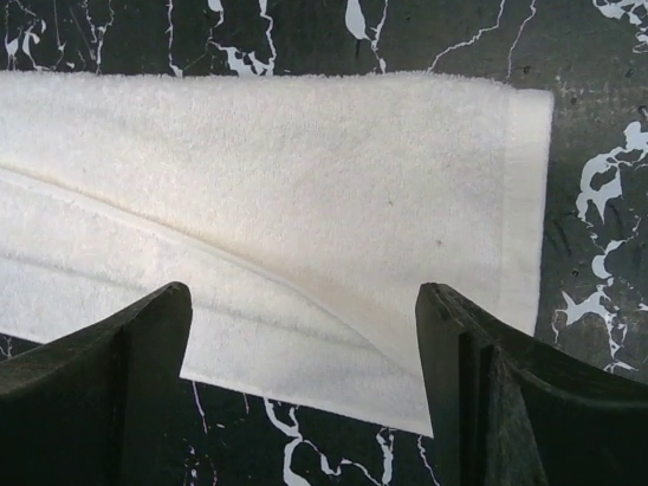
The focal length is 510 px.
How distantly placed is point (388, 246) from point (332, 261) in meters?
0.028

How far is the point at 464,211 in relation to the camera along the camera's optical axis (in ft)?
0.722

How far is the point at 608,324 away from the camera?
210 millimetres

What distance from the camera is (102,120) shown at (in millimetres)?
268

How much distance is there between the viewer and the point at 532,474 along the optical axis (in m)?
0.069

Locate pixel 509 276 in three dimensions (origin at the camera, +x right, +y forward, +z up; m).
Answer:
(0.080, 0.219, -0.014)

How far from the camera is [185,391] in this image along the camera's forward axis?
28.2 cm

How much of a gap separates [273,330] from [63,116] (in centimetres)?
16.2

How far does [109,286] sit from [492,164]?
0.689 feet

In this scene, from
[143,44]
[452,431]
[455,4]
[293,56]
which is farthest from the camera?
[143,44]

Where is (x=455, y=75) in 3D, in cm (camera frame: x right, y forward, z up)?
(5.5, 21.3, 7.1)

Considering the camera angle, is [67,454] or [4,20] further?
[4,20]

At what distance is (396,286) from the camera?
0.235 metres

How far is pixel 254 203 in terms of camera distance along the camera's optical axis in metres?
0.250

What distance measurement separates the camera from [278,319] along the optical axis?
10.07 inches

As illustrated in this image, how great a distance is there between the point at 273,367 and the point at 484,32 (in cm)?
18.3

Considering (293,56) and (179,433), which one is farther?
(179,433)

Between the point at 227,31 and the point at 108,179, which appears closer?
the point at 227,31

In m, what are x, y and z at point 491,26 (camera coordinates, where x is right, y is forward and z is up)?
(0.068, 0.206, 0.088)

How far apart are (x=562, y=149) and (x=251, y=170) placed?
5.43 inches

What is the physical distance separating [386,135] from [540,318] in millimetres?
103

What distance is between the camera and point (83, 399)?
0.080 metres

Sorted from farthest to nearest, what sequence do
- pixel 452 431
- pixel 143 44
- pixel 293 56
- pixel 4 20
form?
pixel 4 20, pixel 143 44, pixel 293 56, pixel 452 431
